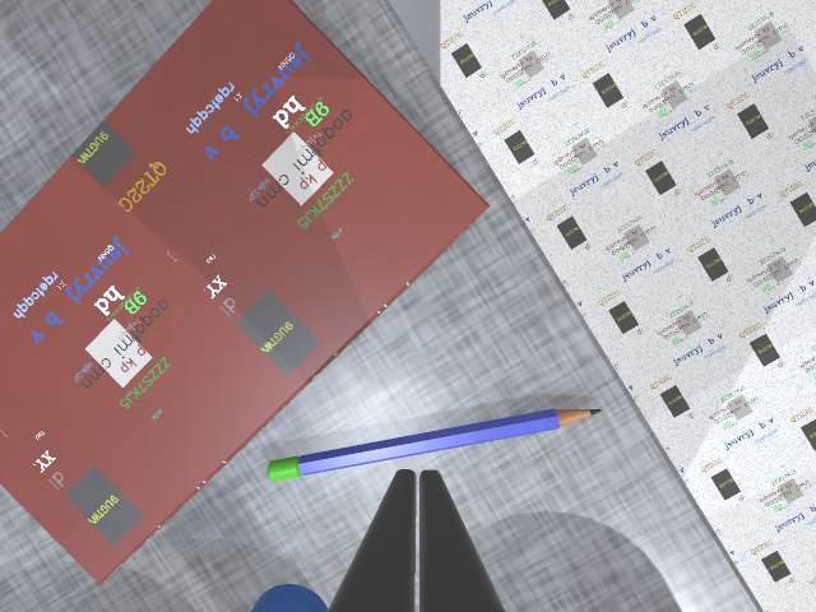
Prompt: If the end effector should aim straight at point x=153, y=381, what in-plane move is needed?
Response: Jog 0.080 meters left and 0.024 meters up.

Prompt: In the photo, does the box at x=203, y=270 appear to the left of the hand?
Response: yes

Prompt: to reach point x=458, y=384 do the jaws go right?
Response: yes

Prompt: Which is closer to the hand's fingertips, point x=282, y=533 or the pencil at x=425, y=443?
Response: It would be the pencil at x=425, y=443.

Prompt: What's the forward offset of the box at x=203, y=270 from the fingertips along the tool axis?
Response: 0.026 meters more.

Prompt: Would a 0.01 meters advance of the TCP along its approach vector fall short of point x=153, y=381?
Response: yes

